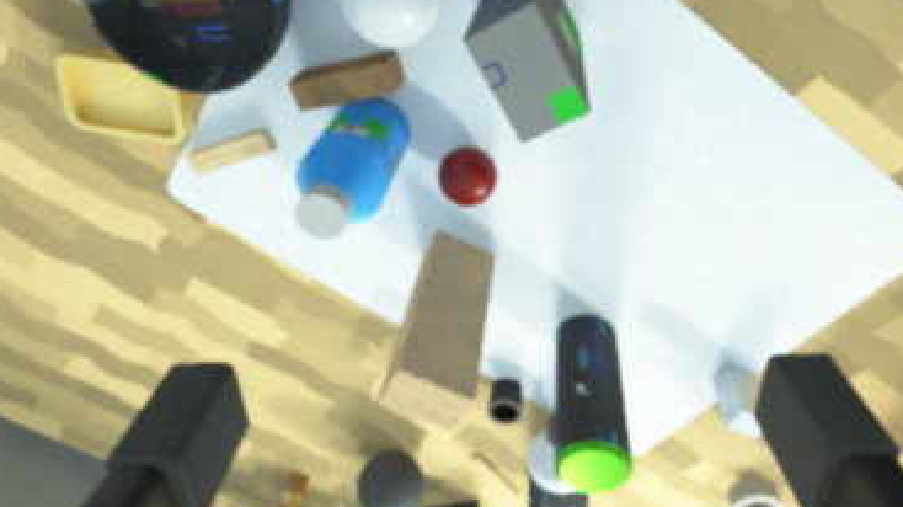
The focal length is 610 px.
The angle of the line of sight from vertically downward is 37°.
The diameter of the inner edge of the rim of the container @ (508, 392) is 1 inch.
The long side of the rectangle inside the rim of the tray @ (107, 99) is 3 inches.
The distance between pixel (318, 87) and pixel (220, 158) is 4 inches.
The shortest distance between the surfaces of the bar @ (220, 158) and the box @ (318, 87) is 2 inches.
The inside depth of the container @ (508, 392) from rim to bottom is 1 inch.
